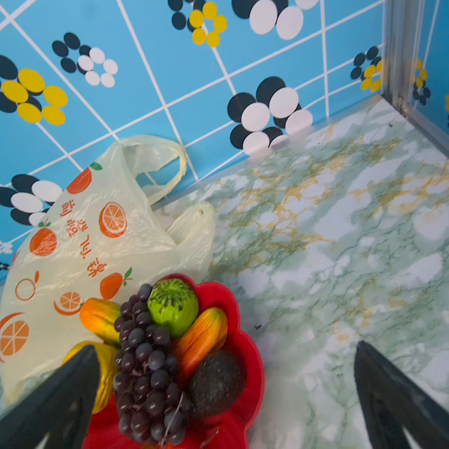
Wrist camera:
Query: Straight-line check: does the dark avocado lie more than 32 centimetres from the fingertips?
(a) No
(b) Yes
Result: (a)
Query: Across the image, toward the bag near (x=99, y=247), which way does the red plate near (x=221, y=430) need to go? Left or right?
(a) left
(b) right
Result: (a)
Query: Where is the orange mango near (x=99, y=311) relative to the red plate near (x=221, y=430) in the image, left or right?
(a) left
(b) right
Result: (a)
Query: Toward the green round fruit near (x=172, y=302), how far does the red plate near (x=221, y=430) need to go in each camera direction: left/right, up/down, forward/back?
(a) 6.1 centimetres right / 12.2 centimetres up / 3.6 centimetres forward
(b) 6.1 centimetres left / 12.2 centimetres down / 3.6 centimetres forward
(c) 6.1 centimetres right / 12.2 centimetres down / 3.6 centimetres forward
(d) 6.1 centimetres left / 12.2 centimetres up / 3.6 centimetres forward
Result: (d)
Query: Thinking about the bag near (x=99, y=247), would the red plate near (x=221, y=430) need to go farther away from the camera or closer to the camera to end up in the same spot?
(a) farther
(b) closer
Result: (a)
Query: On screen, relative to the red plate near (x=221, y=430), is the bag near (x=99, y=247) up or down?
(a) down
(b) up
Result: (b)
